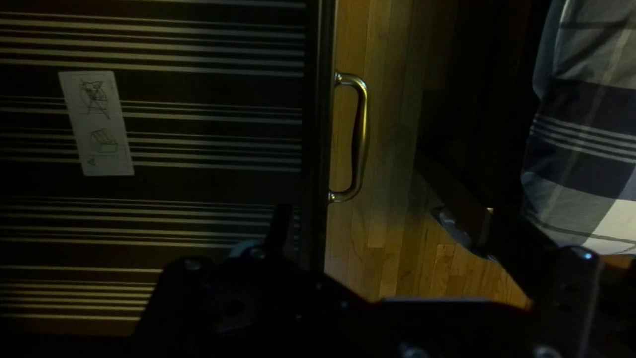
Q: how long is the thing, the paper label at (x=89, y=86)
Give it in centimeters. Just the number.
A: 9.6
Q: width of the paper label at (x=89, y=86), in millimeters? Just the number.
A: 49
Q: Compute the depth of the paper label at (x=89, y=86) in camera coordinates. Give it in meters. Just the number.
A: 0.323
